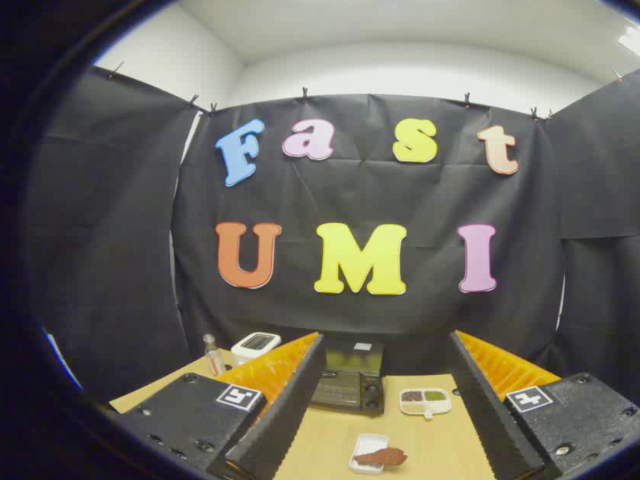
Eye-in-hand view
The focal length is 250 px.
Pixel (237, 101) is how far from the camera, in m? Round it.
1.17
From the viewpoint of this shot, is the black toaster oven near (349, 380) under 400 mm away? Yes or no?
no
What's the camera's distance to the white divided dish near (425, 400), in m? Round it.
0.54
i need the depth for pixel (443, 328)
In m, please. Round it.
0.78
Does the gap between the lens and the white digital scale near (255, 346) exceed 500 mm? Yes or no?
yes
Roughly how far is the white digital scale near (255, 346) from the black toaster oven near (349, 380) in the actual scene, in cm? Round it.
38
